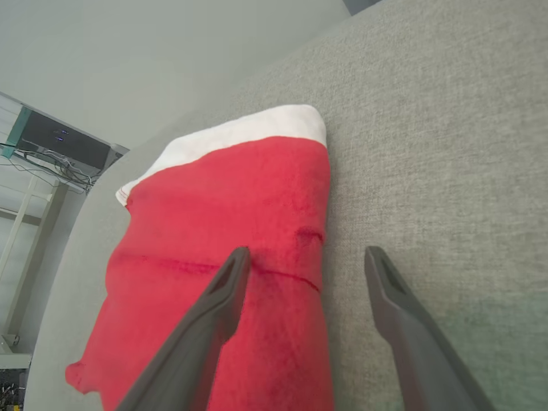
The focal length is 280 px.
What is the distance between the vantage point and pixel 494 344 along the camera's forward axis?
0.08m

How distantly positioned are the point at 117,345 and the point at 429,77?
210 millimetres

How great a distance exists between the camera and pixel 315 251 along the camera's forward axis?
0.365 ft

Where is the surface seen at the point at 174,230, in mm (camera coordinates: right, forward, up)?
(-52, 152, -14)

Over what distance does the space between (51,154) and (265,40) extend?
1762 millimetres

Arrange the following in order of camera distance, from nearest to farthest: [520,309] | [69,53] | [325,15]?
[520,309] < [325,15] < [69,53]

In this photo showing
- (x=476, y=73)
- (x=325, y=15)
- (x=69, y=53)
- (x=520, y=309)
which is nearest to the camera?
(x=520, y=309)

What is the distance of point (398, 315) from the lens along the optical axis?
0.234 ft

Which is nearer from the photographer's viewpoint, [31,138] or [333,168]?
[333,168]

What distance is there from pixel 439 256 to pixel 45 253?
307.6cm

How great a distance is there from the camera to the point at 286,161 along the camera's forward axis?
5.36 inches

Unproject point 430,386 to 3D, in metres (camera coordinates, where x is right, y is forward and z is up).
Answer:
(0.033, 0.054, -0.039)

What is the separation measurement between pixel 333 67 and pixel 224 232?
0.15m

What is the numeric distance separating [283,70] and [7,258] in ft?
9.81

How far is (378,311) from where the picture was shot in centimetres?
8.3

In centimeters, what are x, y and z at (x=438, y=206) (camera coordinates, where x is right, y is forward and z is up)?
(6.8, 11.2, 0.0)

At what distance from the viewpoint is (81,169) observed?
1927 millimetres

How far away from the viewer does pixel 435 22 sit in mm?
165

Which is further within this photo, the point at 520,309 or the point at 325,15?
the point at 325,15

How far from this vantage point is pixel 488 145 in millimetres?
109

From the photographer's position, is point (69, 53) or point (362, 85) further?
point (69, 53)

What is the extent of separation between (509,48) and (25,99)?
117.9 centimetres

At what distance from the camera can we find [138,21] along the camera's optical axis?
0.61 m
